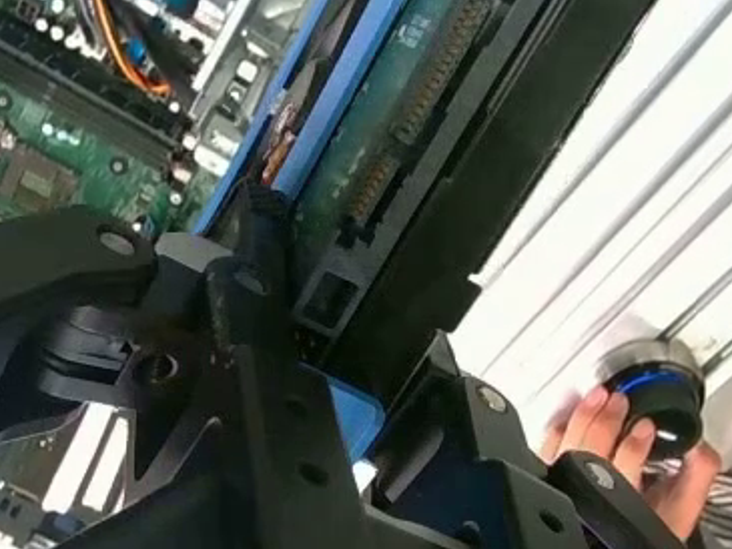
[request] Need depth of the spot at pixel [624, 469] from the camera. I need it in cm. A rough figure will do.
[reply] 49 cm
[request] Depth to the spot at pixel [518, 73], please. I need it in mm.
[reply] 114 mm
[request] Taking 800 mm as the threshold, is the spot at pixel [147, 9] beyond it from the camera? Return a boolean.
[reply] false
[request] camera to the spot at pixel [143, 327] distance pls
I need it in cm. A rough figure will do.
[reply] 11 cm
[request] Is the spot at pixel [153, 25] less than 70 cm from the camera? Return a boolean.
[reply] true
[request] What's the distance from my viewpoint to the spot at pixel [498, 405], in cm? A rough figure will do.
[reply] 13 cm
